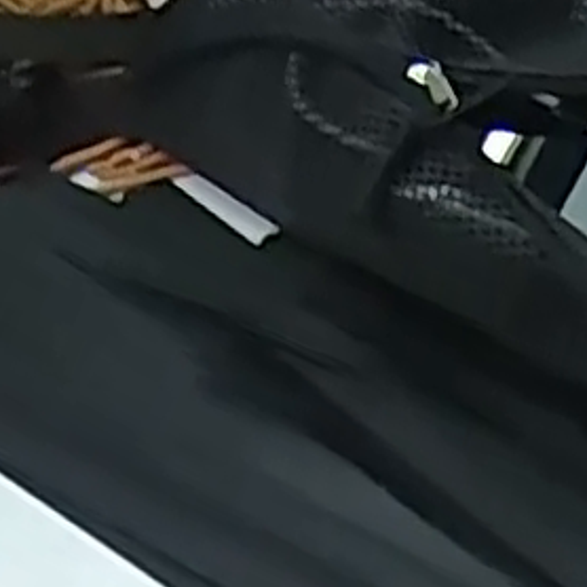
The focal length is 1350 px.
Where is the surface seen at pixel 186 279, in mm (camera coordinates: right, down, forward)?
(-34, -5, 449)

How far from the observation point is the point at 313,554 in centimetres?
37.4

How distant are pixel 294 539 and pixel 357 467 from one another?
0.026m

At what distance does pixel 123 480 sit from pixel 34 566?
0.108 ft

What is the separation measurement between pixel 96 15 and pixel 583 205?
0.217 meters

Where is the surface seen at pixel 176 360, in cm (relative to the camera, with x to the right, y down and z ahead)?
(-3.5, 2.0, 41.6)

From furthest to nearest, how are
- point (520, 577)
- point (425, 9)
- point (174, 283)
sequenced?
point (425, 9)
point (174, 283)
point (520, 577)

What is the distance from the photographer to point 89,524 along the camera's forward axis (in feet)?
1.288

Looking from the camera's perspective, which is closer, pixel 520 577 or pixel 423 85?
pixel 520 577

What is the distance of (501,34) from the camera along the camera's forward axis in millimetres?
492

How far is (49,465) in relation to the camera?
1.334 feet

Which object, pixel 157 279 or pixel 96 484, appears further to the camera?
pixel 157 279

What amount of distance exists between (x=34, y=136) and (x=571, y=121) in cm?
19.4

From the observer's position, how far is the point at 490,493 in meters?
0.381

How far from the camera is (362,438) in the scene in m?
0.398

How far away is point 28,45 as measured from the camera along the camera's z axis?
1.672 feet

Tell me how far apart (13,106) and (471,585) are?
0.244 metres

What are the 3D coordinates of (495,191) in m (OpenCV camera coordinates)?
(0.059, -0.030, 0.395)

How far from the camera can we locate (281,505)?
384 mm

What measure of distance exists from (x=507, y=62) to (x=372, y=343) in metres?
0.136

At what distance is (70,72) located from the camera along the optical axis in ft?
1.689

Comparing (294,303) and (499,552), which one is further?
(294,303)

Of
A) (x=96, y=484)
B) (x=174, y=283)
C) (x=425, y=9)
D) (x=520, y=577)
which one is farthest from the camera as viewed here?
(x=425, y=9)
